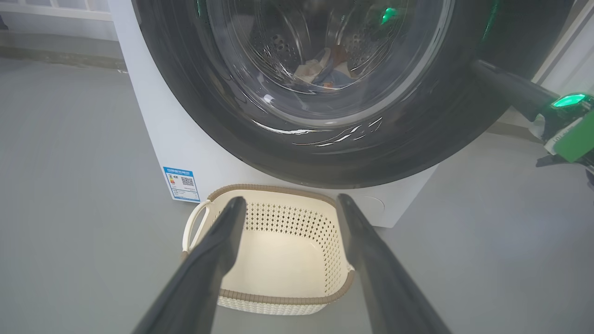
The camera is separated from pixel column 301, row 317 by 0.42 meters.
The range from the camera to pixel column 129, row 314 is 0.39 meters.
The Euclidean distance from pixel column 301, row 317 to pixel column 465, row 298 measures 0.36 meters.
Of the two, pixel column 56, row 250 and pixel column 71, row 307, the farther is pixel column 56, row 250.
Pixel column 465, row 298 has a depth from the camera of 0.47 meters.
